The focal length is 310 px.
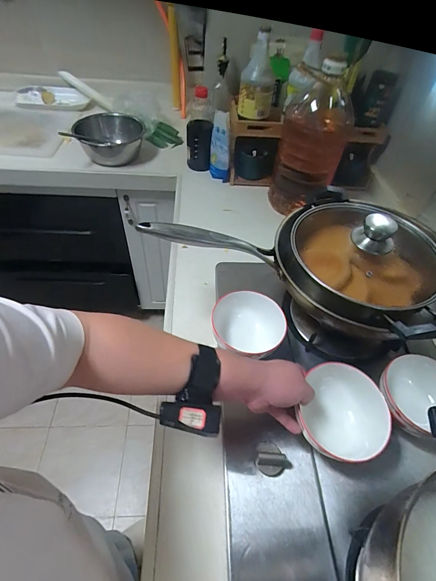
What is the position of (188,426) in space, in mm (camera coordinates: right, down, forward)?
(-33, 152, 349)

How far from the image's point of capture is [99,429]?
1133 millimetres

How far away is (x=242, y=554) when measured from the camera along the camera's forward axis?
38.7cm

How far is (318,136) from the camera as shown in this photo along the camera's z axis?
71.6cm

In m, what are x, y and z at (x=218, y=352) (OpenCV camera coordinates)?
(0.000, 0.076, 0.384)

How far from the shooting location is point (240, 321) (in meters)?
0.58

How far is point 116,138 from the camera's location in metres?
0.93

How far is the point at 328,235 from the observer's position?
570 mm

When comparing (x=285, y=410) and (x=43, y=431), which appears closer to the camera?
(x=285, y=410)

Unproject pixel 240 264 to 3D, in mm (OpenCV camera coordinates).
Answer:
(51, -60, 707)

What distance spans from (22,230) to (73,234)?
16.0cm

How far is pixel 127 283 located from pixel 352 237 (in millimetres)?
934

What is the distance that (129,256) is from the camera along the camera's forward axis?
3.775ft

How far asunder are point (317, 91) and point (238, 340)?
569mm

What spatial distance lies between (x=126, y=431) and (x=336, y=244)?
3.326 feet

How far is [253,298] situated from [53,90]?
1190mm

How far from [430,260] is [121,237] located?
2.962ft

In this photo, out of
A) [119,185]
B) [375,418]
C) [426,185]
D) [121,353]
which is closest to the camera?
[121,353]

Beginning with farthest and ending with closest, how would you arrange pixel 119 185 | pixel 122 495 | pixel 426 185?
pixel 122 495 → pixel 119 185 → pixel 426 185

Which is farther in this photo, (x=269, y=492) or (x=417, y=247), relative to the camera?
(x=417, y=247)

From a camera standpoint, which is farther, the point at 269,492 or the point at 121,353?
the point at 269,492

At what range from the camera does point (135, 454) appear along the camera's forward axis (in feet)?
3.67

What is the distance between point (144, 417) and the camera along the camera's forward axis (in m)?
1.17
